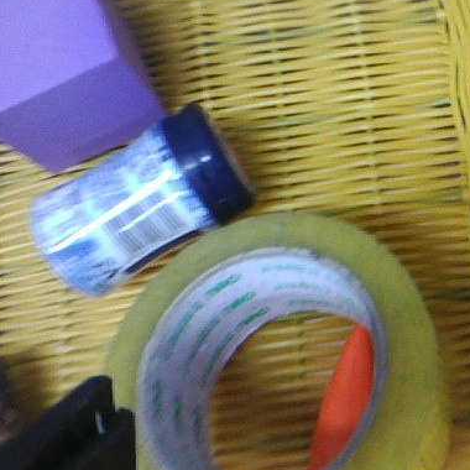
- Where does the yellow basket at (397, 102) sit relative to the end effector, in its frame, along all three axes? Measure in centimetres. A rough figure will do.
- Right by 4cm; up by 4cm; forward by 18cm
